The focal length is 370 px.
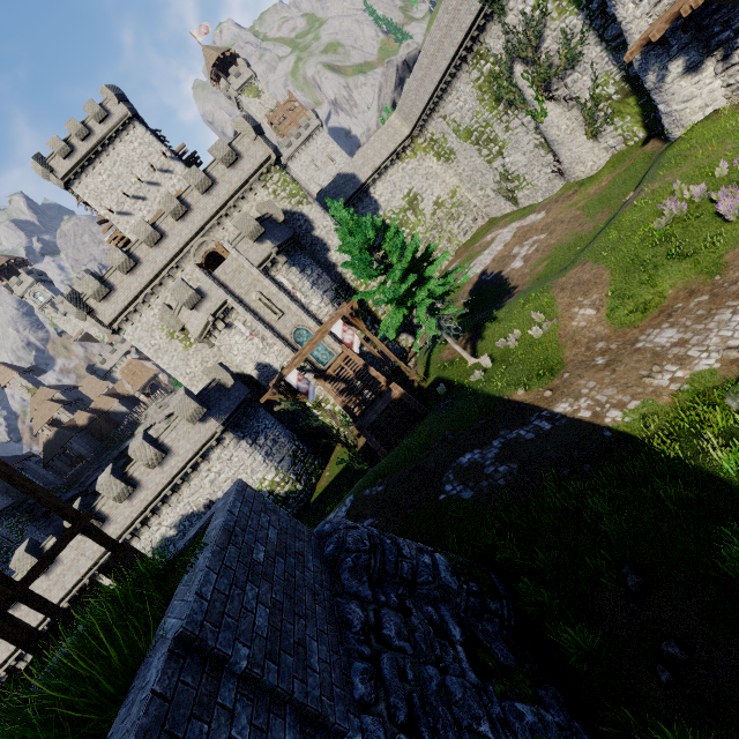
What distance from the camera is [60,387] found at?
230 ft

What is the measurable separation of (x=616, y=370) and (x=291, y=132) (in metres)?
77.0

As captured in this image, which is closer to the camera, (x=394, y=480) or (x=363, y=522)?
(x=363, y=522)

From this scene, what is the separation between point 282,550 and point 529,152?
3741 centimetres

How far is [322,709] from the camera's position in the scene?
372 cm

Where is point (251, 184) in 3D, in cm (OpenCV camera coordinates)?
(-1000, -1567, 3123)

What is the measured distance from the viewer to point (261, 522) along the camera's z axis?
5863 millimetres

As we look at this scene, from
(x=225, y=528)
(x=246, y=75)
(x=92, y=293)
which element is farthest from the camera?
(x=246, y=75)

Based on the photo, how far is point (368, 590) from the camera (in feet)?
19.5

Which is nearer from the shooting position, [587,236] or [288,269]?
[587,236]

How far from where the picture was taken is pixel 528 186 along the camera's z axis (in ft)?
116

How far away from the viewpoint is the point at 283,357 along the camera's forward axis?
30.1 metres

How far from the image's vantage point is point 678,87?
18109 mm

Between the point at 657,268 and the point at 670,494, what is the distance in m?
10.5

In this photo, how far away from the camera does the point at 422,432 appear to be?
16.3 m

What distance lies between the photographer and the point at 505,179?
120 ft

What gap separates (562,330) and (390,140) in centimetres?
3436

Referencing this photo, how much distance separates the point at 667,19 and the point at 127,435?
76498 millimetres

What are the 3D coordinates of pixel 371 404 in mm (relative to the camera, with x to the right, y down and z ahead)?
(109, 2222, 23312)

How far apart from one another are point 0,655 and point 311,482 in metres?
22.7

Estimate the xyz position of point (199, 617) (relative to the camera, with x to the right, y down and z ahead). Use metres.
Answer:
(-1.63, 2.37, 3.53)

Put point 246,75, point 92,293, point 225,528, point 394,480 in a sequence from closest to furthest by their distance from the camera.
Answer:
point 225,528
point 394,480
point 92,293
point 246,75

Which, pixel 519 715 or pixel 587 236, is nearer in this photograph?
pixel 519 715
